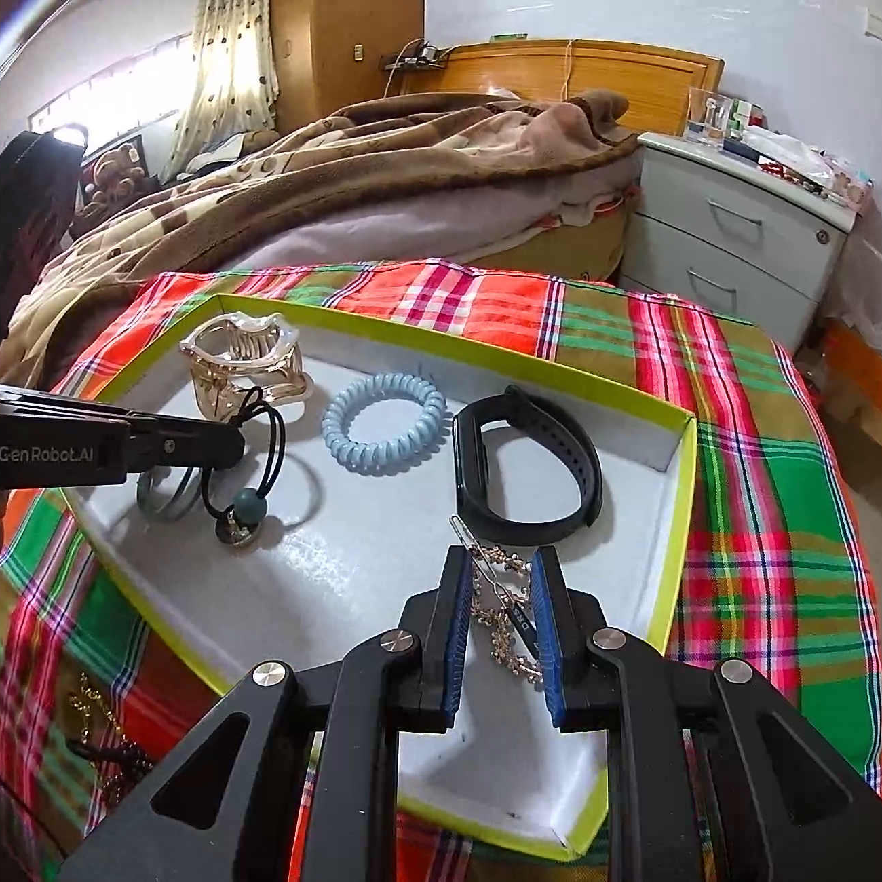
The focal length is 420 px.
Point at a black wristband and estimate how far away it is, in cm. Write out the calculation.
Location: (532, 414)
Endpoints: (455, 469), (599, 462)
Size in the image = sqrt((599 - 455)^2 + (469 - 462)^2) = 144 px
Real size ≈ 5.2 cm
Distance = focal length * real size / size in the image = 420 * 5.2 / 144 = 15.2 cm
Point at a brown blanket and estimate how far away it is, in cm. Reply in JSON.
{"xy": [555, 142], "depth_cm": 57.9}
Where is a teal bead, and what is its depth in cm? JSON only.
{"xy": [250, 507], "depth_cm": 13.4}
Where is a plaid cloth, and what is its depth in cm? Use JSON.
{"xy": [777, 589], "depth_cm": 12.9}
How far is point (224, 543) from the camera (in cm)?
13.7
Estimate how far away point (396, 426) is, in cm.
17.7
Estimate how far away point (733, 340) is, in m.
0.236
